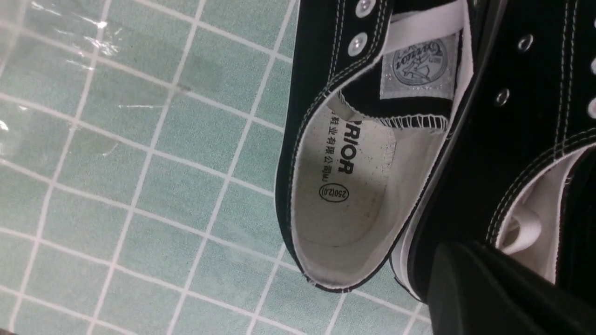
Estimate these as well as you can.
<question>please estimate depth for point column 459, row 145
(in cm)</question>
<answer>~20 cm</answer>
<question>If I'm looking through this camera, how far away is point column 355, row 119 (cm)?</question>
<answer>~23 cm</answer>
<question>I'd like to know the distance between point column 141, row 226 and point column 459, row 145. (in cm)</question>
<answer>~20 cm</answer>
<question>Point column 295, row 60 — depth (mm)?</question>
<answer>~214 mm</answer>
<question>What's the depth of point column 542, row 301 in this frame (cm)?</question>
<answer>~9 cm</answer>
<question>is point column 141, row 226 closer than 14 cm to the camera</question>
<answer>no</answer>
